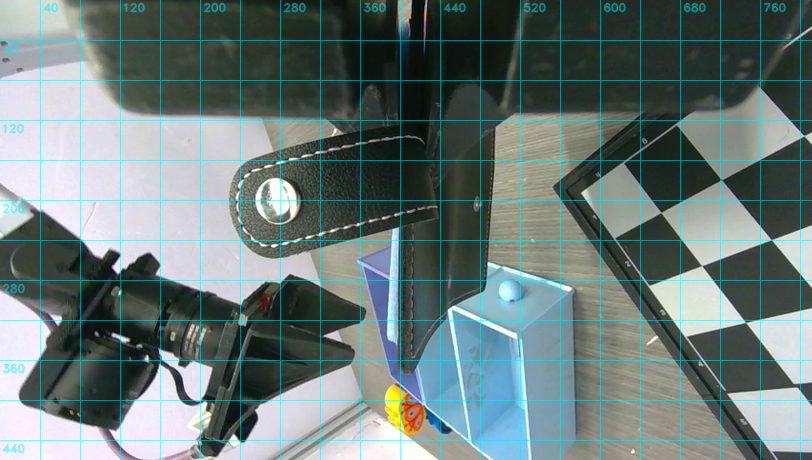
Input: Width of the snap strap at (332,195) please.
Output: Somewhere near 2.0 centimetres.
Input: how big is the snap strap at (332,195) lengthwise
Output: Approximately 3.9 centimetres.
